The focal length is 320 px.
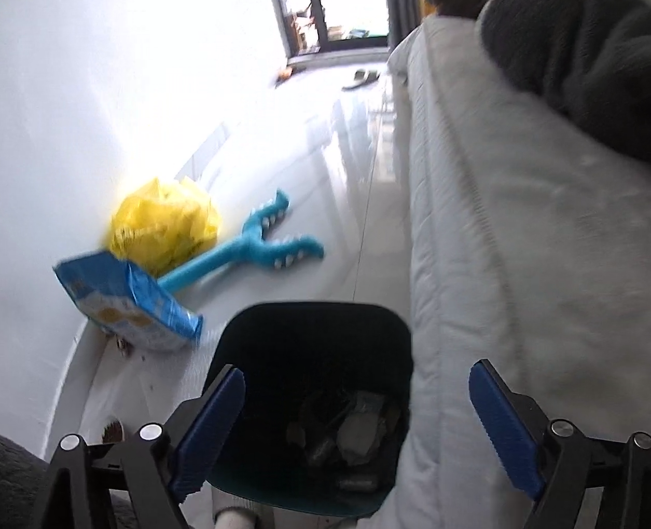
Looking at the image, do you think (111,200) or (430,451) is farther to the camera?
(111,200)

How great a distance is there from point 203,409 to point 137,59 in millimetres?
1188

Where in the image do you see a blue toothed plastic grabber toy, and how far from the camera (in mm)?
(264,244), 789 mm

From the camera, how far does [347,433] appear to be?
1.530 feet

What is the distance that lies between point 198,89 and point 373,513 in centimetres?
144.2

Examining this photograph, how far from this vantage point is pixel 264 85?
5.470ft

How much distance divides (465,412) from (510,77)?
0.39 metres

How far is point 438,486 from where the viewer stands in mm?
128

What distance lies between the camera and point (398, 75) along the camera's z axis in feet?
3.78

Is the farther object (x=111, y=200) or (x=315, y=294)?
(x=111, y=200)

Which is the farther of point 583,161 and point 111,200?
point 111,200

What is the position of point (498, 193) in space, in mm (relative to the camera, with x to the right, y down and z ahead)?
(119, -50, 194)

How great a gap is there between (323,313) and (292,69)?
2.09 metres

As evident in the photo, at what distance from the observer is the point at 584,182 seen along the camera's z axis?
172mm

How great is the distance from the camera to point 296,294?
727 millimetres

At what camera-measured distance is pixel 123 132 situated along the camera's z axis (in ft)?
2.64

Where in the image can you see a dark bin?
(274, 337)

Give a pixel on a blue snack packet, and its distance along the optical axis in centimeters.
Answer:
(129, 303), 51.0 centimeters

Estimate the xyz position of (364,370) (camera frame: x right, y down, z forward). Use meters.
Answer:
(0.055, 0.153, 0.441)

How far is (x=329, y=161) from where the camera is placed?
104.8 centimetres

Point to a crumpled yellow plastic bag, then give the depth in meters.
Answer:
[165, 226], 0.800 meters

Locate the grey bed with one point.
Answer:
[539,265]
